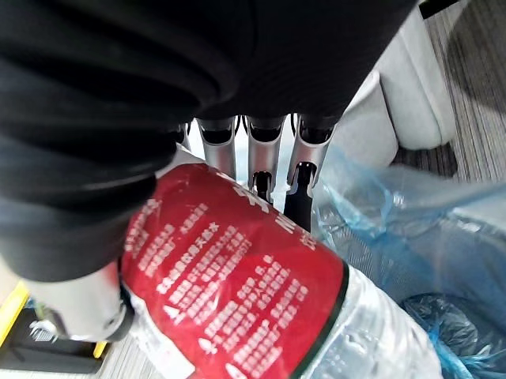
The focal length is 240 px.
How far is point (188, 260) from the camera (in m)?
0.076
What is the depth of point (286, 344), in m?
0.070
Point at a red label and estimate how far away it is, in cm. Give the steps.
Location: (236, 283)
Edges: (178, 347), (272, 207)
Size in the image = sqrt((272 - 178)**2 + (347 - 207)**2) = 169 px
Physical size ~ 5.5 cm
Distance = focal length * physical size / size in the image = 240 * 5.5 / 169 = 7.8 cm
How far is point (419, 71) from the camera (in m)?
0.250
